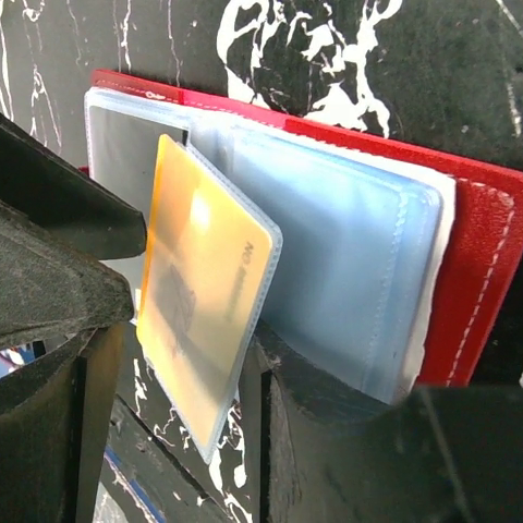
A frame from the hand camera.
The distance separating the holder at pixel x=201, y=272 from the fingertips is two centimetres.
